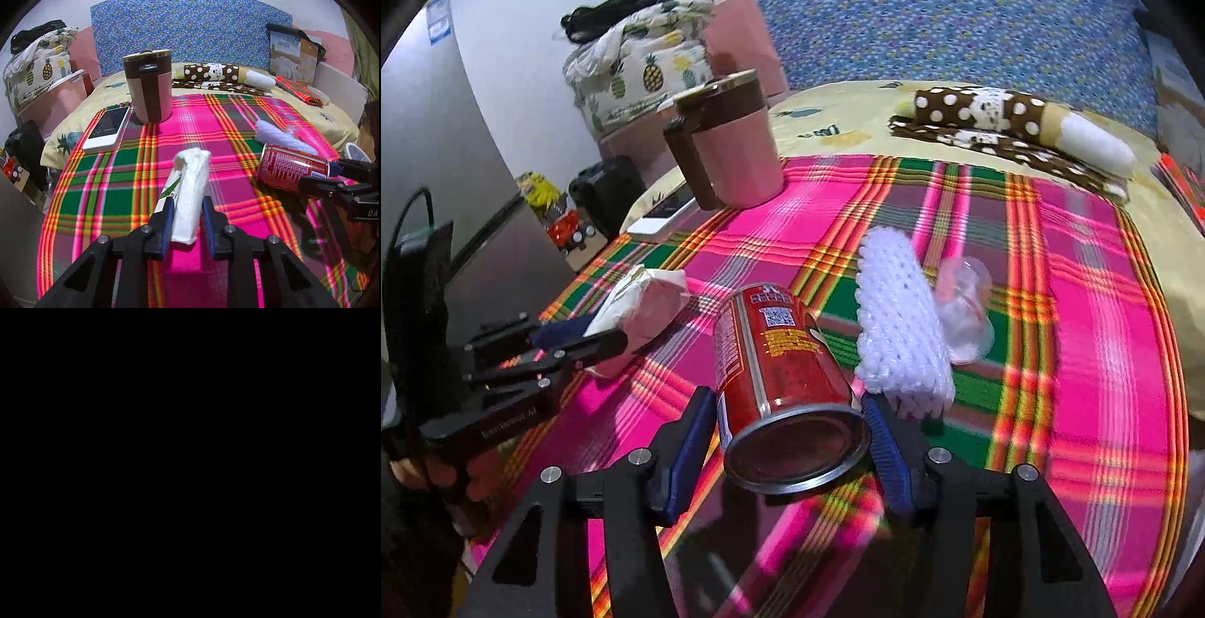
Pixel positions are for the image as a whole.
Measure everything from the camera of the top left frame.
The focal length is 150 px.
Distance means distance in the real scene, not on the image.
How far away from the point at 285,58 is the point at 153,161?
139.2 cm

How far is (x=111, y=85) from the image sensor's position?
0.763m

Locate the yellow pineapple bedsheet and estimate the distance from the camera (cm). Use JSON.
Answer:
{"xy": [308, 116], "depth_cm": 48.3}

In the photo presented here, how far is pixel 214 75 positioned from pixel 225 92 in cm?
9.6

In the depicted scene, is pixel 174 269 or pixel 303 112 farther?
pixel 303 112

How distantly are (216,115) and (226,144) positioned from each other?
8.8 cm

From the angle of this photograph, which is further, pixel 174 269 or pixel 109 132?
pixel 109 132

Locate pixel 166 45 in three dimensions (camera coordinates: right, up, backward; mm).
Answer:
(-174, 987, -923)

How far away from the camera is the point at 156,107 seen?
20.4cm

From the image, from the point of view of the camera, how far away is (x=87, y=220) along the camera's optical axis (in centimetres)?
13.2

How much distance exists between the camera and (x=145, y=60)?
174 mm

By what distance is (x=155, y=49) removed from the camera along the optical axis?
93.3 centimetres

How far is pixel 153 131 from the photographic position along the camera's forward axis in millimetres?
247

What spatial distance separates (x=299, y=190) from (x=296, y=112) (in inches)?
13.89

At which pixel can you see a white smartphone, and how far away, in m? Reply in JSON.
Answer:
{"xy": [108, 129], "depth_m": 0.236}

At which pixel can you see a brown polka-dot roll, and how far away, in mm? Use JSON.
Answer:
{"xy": [210, 73], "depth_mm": 569}

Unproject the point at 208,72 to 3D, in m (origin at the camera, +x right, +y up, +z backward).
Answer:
(0.096, 0.412, -0.566)

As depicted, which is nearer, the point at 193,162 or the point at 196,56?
the point at 193,162

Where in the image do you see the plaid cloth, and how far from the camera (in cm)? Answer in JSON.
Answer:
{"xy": [113, 180], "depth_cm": 17.3}

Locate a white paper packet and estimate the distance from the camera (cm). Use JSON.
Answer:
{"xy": [189, 187], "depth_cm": 11.3}

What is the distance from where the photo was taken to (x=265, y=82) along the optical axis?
1.760ft

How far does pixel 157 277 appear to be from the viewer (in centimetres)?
9.9
